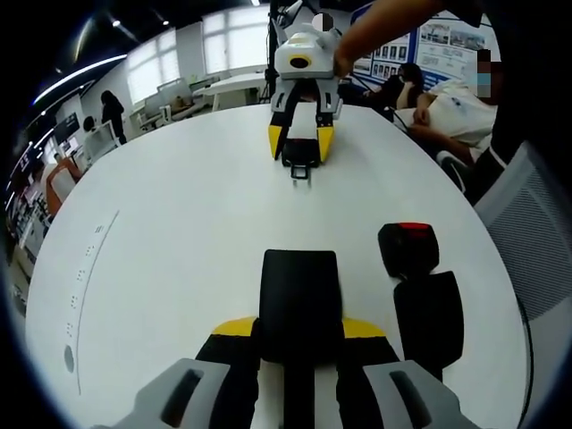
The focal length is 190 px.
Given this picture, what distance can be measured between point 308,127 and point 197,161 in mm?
229

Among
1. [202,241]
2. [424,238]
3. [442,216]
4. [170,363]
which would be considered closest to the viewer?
[170,363]

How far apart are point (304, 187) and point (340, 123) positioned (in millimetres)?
265

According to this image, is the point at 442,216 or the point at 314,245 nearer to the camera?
the point at 314,245

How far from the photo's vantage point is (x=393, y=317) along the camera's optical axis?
0.403 ft

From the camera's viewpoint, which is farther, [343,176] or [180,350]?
[343,176]

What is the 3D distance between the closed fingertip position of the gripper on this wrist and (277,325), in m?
0.02

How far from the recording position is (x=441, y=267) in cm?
14.8

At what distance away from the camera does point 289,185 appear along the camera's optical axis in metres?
0.22

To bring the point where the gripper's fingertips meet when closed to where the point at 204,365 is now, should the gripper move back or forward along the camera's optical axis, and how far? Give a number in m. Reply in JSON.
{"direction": "back", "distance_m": 0.061}

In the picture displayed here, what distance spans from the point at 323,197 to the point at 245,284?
0.12 m

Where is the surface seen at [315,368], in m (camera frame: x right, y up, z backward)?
(0.014, -0.091, -0.102)

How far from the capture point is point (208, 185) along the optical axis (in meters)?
0.22

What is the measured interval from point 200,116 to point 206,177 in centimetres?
40.6

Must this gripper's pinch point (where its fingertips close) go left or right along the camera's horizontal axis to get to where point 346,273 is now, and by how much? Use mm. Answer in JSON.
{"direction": "right", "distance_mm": 39}

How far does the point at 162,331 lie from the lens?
0.360 ft

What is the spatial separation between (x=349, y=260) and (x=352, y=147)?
0.22 meters

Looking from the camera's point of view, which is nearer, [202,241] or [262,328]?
[262,328]

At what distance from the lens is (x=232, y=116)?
0.42 metres

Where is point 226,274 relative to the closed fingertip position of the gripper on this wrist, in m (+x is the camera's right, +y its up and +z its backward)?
(-0.059, 0.023, -0.031)

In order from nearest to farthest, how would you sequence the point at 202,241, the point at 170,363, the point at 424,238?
the point at 170,363
the point at 424,238
the point at 202,241

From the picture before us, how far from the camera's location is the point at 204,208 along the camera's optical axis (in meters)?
0.20

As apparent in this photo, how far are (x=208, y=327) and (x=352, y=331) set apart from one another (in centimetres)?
10.0

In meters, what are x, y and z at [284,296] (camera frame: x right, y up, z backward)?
(-0.006, -0.039, -0.108)

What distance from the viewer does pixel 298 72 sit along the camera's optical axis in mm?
197

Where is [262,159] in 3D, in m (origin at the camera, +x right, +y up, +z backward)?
(-0.046, 0.103, -0.259)

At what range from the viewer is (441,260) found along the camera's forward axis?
153 millimetres
